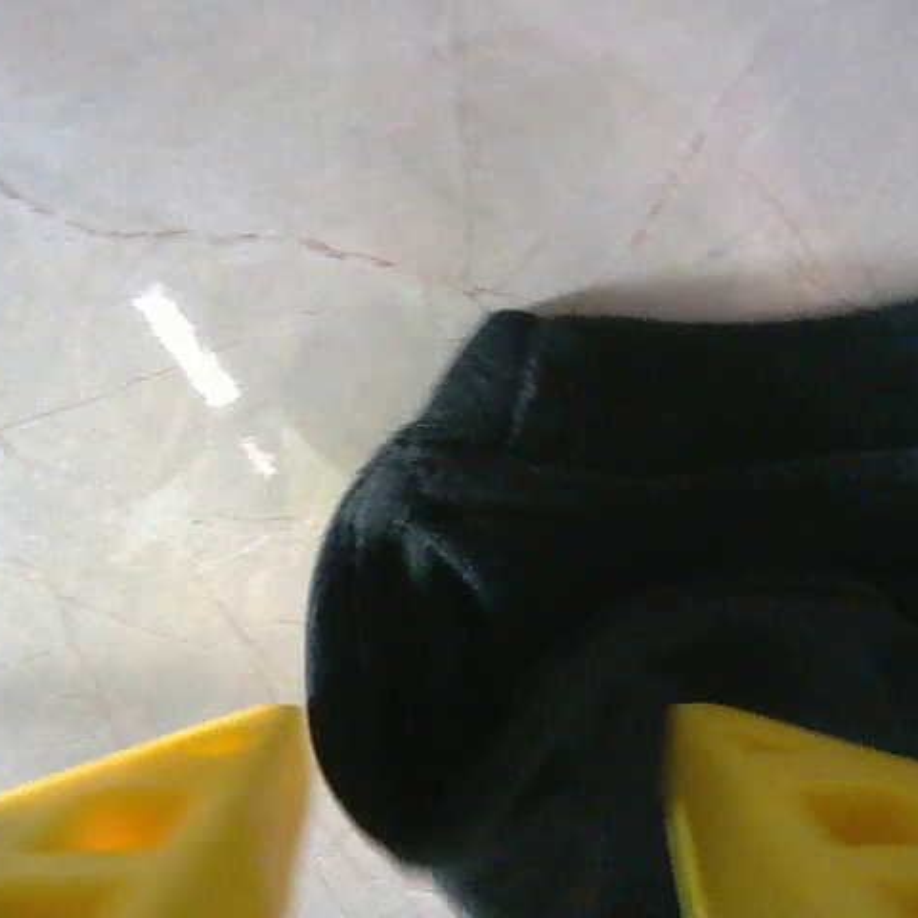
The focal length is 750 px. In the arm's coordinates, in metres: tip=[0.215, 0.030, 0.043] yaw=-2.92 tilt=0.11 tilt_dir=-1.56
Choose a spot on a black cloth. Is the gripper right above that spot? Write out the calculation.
Black cloth: pixel (823, 524)
Where the gripper would land: (487, 725)
Offset right in the picture ≈ 0.044 m
Offset up in the picture ≈ 0.023 m
Picture right, in the arm's axes = (cos(yaw), sin(yaw)) = (cos(-2.92), sin(-2.92)) = (-0.976, -0.220)
Picture up, in the arm's axes = (-sin(yaw), cos(yaw)) = (0.220, -0.976)
Move = offset right × picture right + offset up × picture up = 0.044 × (-0.976, -0.220) + 0.023 × (0.220, -0.976) = (-0.038, -0.032) m
Goal = tip + move = (0.215, 0.030) + (-0.038, -0.032) = (0.177, -0.002) m
Length of the move = √((-0.038)² + (-0.032)²) = 0.050 m
Lined up (within 0.02 m)? 0.050 ≥ 0.02, so no
